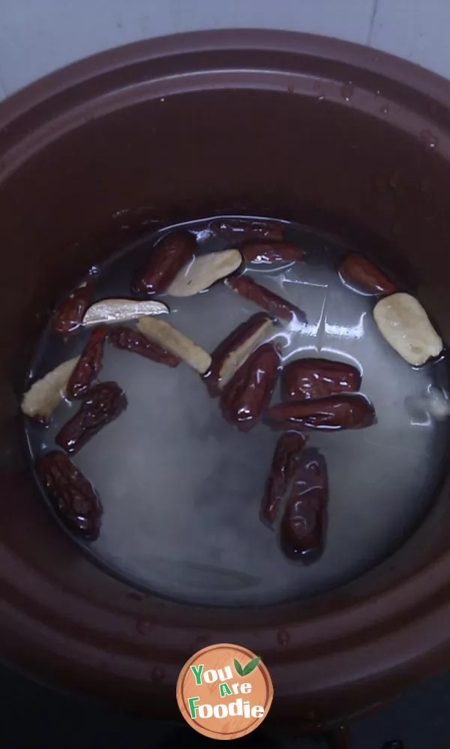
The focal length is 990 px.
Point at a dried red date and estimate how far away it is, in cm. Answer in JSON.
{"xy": [305, 509], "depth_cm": 34.3}
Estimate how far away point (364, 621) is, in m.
0.28
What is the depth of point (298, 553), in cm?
34.3
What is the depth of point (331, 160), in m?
0.36
